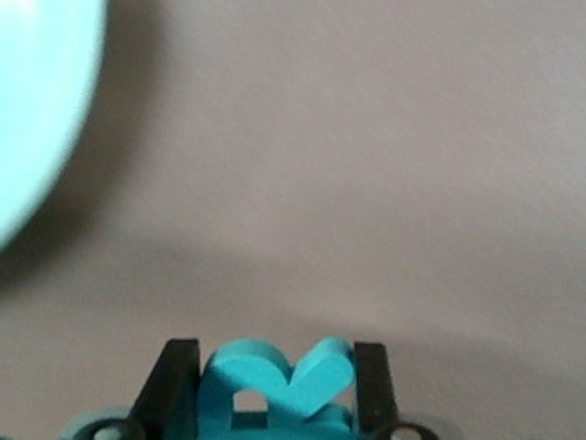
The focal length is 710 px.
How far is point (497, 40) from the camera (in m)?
0.213
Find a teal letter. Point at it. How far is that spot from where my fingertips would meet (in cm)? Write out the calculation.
Where the fingertips would meet: at (274, 403), depth ~ 16.4 cm
Teal letter: at (272, 404), depth ~ 14.7 cm
Ahead = object depth - fingertip depth = 14.7 - 16.4 = -1.7 cm
Right of the fingertips ~ 0.1 cm
Down from the fingertips ~ -0.6 cm
Straight-line distance = sqrt(ahead**2 + right**2 + down**2) = sqrt((-1.7)**2 + 0.1**2 + (-0.6)**2) = 1.8 cm
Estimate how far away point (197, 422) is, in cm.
15.1
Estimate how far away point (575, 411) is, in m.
0.219
